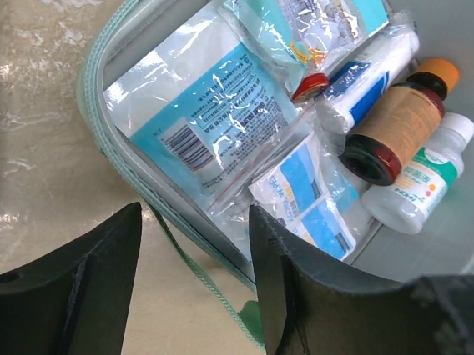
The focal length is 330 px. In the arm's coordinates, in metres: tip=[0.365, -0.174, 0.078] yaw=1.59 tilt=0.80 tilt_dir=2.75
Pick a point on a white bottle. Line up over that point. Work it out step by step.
White bottle: pixel (402, 205)
Going straight down, the gripper lands at: (194, 211)
Error right in the image ~ 0.162 m
Error up in the image ~ -0.019 m
Image right, in the arm's axes = (cos(yaw), sin(yaw)) = (cos(1.59), sin(1.59)) = (-0.019, 1.000)
Image up, in the arm's axes = (-sin(yaw), cos(yaw)) = (-1.000, -0.019)
Move = error right * image right + error up * image up = 0.162 * (-0.019, 1.000) + (-0.019) * (-1.000, -0.019) = (0.016, 0.162) m
Target = tip + move = (0.365, -0.174) + (0.016, 0.162) = (0.381, -0.012) m
Length of the move = sqrt(0.016**2 + 0.162**2) = 0.163 m
Lined up before moving (within 0.02 m)? 0.163 >= 0.02, so no
